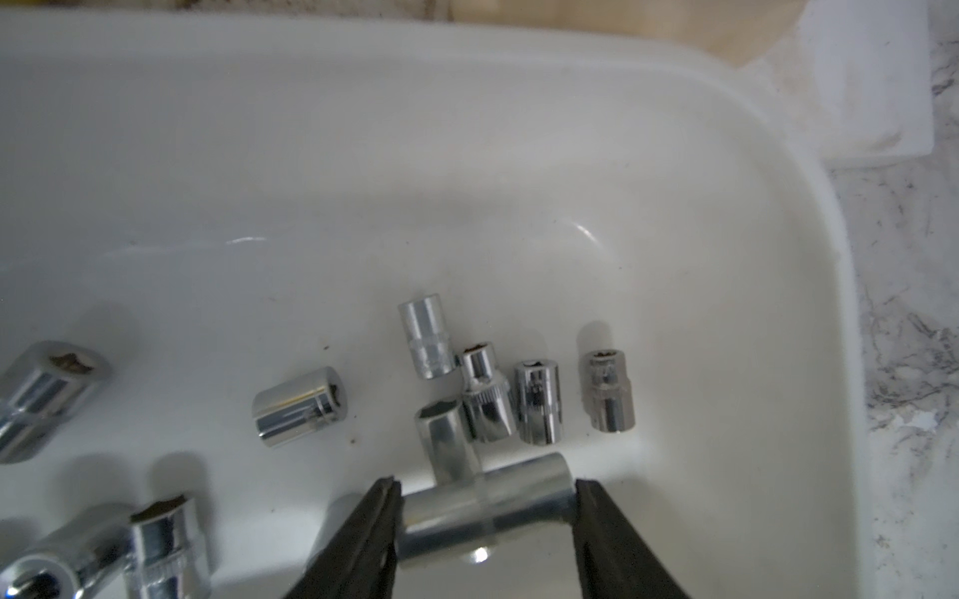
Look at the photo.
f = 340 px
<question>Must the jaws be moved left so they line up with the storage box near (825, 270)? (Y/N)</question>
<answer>N</answer>
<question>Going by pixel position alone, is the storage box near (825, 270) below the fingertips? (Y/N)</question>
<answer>N</answer>
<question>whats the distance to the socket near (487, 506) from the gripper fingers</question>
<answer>1.6 cm</answer>
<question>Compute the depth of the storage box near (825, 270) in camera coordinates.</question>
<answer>7.3 cm</answer>
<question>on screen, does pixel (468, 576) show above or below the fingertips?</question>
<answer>below</answer>
